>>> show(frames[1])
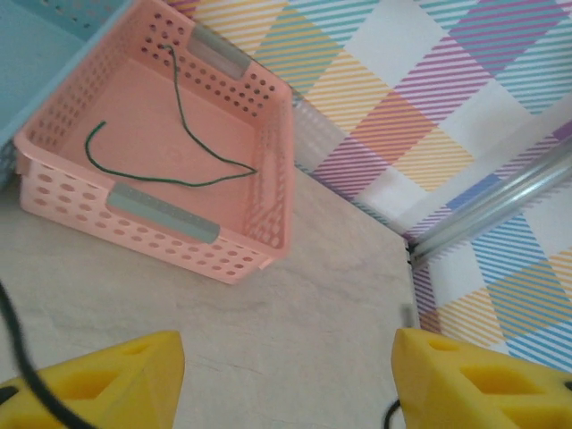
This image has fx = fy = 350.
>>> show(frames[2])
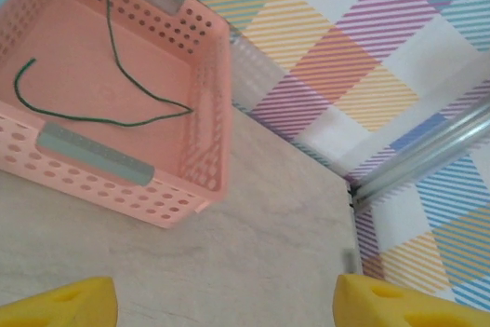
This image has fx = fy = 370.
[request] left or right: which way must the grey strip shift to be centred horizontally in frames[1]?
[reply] right
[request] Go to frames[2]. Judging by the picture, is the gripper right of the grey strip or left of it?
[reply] right
